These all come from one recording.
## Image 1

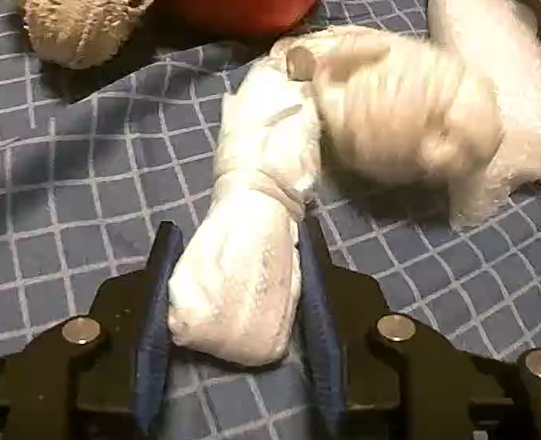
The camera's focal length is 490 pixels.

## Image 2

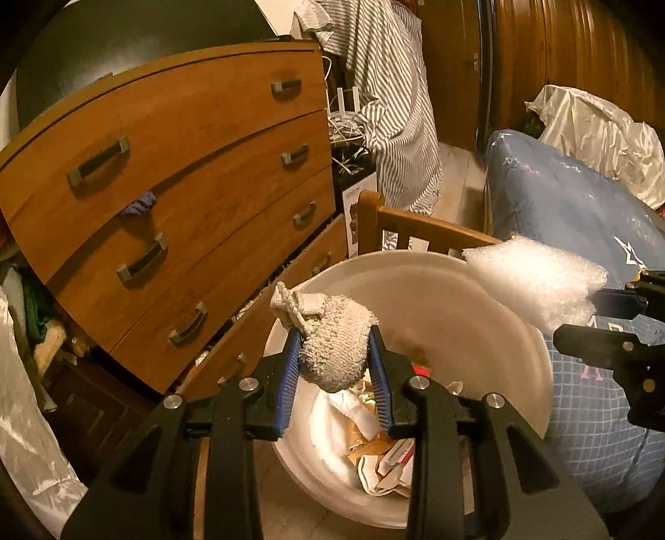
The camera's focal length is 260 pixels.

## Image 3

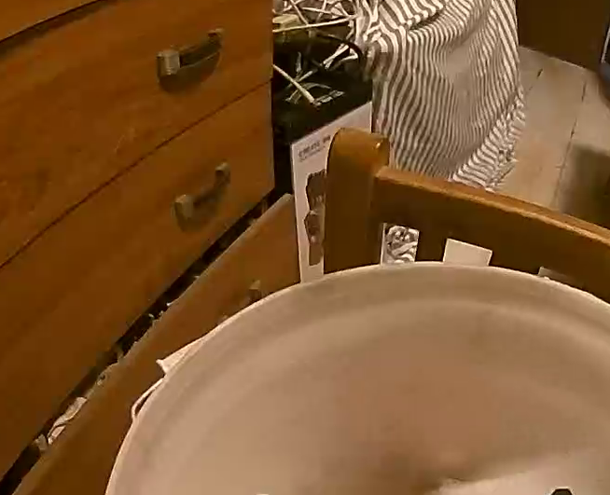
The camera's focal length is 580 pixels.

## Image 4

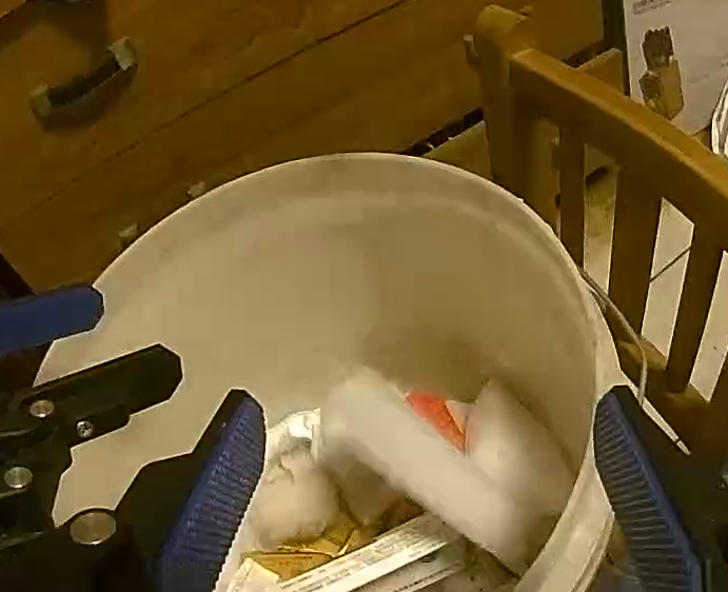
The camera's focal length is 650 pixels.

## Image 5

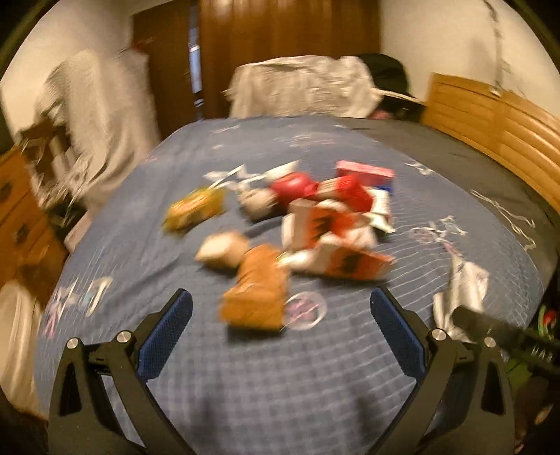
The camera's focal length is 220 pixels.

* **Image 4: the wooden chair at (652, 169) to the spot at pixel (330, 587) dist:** 10 inches
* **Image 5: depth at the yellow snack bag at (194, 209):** 12 inches
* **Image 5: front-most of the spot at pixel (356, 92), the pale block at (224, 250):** the pale block at (224, 250)
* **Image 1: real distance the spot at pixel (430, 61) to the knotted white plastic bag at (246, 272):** 3 inches
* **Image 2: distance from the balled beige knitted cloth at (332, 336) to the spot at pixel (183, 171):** 16 inches
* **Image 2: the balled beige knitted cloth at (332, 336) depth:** 4 inches
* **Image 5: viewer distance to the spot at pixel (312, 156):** 23 inches
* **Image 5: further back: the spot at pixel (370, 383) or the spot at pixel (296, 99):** the spot at pixel (296, 99)
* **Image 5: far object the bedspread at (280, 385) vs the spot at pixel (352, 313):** the spot at pixel (352, 313)
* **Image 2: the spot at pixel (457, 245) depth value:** 12 inches
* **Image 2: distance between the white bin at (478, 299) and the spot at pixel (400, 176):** 37 inches
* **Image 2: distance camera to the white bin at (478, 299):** 9 inches
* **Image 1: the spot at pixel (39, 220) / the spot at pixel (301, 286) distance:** 3 inches
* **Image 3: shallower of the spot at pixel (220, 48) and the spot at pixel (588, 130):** the spot at pixel (220, 48)
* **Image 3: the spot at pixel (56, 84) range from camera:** 19 inches
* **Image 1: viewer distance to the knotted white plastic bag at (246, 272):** 4 inches
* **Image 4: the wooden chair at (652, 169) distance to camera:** 11 inches
